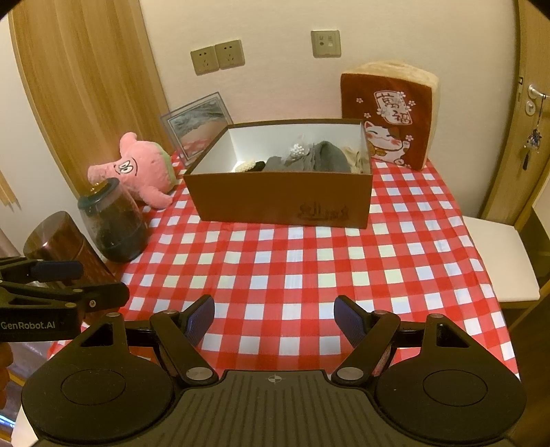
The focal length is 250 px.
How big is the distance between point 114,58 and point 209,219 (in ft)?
1.765

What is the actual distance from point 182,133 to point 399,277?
2.187 feet

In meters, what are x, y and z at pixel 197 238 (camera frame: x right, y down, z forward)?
(-0.155, 0.000, 0.503)

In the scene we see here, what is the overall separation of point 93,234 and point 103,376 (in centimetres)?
47.8

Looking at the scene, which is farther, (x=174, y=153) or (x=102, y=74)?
(x=174, y=153)

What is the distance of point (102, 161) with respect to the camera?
1.655ft

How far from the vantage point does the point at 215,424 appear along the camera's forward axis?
0.040m

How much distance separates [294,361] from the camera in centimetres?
30.4

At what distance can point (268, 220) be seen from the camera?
0.491 metres

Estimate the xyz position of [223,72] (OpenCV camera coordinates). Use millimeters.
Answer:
(-161, -524, 680)

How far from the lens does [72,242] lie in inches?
11.91

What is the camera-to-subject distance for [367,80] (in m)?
0.474

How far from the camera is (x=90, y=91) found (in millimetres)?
421

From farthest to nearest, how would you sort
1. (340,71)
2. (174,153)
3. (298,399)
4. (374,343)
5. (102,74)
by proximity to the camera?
(174,153) > (340,71) > (102,74) > (374,343) > (298,399)

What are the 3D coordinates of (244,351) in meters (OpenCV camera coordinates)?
(-0.040, 0.154, 0.324)

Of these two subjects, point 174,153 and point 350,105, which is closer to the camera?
point 350,105

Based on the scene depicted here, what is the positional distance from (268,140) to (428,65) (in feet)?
1.886

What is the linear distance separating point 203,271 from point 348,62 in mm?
701

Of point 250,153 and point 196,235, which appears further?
point 250,153

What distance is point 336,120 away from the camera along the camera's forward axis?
0.539 metres

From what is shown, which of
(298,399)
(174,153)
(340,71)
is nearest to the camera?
(298,399)

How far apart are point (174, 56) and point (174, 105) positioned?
0.601ft

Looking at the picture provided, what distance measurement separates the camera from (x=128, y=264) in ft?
1.559
